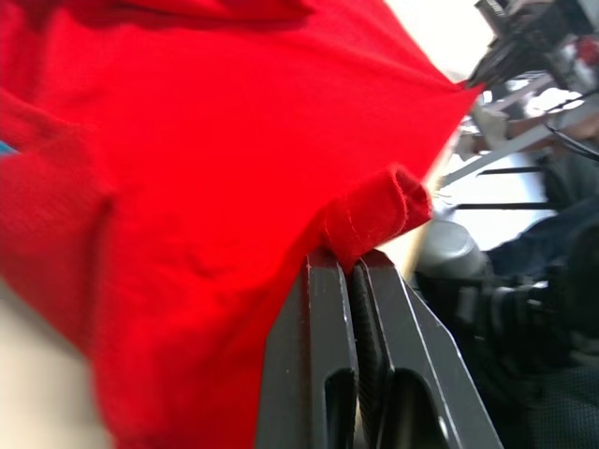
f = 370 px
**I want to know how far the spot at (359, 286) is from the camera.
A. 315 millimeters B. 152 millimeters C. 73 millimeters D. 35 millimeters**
C

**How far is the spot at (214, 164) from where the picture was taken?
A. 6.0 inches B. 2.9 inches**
A

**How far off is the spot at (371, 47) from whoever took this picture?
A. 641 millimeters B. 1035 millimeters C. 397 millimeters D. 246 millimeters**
D

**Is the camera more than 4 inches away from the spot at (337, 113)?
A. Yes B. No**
A

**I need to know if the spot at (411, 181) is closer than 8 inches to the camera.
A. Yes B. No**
A

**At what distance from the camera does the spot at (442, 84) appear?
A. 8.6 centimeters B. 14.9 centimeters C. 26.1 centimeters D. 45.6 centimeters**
C

